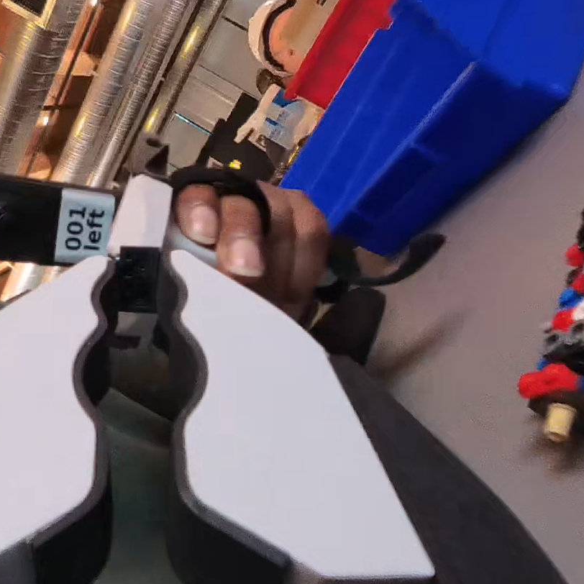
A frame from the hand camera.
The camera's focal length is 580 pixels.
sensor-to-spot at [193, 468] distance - 7.5 cm.
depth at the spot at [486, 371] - 23.8 cm.
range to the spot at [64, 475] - 6.9 cm.
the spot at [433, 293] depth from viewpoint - 34.4 cm.
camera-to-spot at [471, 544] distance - 7.4 cm.
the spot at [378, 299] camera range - 41.5 cm.
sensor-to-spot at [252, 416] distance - 8.5 cm.
